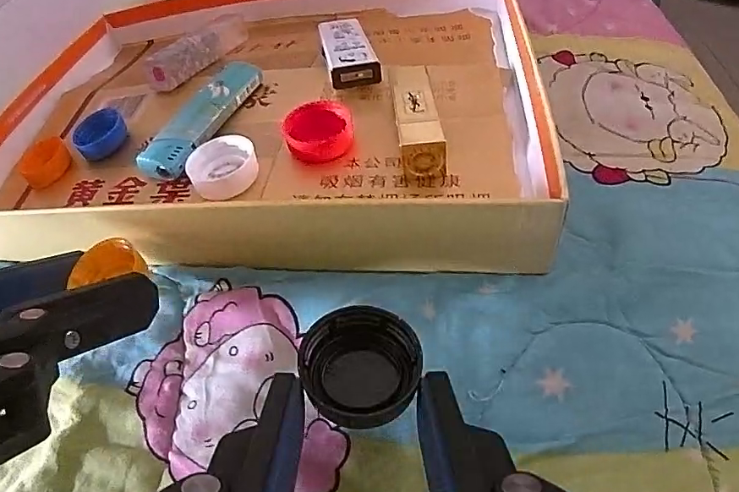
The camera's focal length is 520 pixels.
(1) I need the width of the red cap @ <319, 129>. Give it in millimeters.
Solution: 30 millimeters
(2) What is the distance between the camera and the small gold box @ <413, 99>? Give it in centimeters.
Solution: 21.3 centimeters
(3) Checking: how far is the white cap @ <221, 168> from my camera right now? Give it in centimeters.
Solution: 21.4 centimeters
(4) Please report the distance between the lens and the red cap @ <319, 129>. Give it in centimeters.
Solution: 22.9 centimeters
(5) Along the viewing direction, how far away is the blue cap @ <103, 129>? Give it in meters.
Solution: 0.254 meters
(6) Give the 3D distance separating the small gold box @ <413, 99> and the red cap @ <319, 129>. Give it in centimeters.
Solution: 4.5 centimeters
